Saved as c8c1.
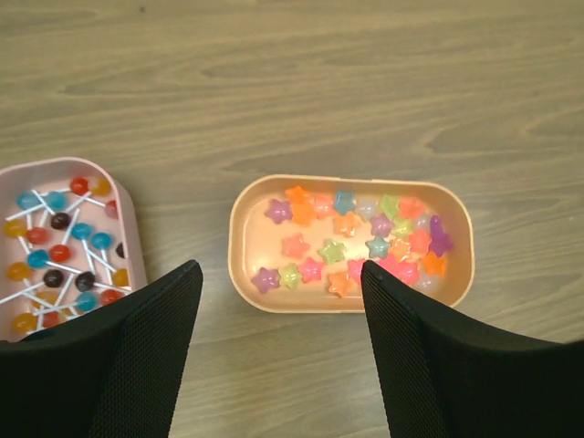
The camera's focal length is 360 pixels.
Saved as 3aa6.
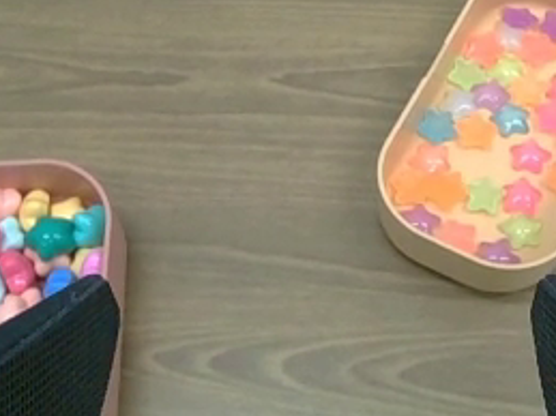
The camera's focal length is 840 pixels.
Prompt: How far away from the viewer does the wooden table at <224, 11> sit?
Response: It's 51.4 cm away.

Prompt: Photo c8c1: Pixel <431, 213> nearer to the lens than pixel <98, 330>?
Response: Nope

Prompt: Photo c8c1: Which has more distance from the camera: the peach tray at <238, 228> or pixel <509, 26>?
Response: My answer is pixel <509, 26>.

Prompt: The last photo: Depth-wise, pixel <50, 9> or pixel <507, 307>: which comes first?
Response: The closer one is pixel <507, 307>.

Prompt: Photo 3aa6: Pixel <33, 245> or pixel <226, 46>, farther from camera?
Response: I'd go with pixel <226, 46>.

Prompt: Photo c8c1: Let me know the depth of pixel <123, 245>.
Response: That's 24.9 cm.

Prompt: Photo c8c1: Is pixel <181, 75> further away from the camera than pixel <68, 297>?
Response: Yep

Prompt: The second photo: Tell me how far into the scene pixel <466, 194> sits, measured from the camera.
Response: Approximately 43.7 cm.

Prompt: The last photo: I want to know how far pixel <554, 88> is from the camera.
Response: Depth: 46.0 cm.

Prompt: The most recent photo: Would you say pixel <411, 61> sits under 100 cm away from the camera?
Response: Yep

